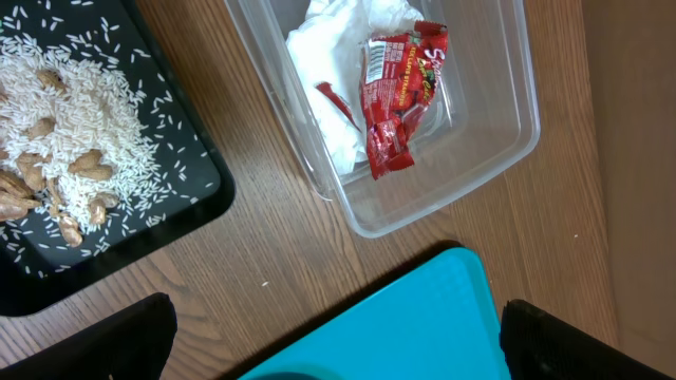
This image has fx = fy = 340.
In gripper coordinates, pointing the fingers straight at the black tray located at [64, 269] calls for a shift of 222mm left and 105mm down.
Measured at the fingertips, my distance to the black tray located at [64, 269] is 286mm.
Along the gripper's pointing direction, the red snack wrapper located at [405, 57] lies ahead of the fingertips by 216mm.
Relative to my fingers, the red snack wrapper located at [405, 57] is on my right.
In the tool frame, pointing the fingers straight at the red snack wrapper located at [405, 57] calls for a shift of 51mm right and 49mm up.
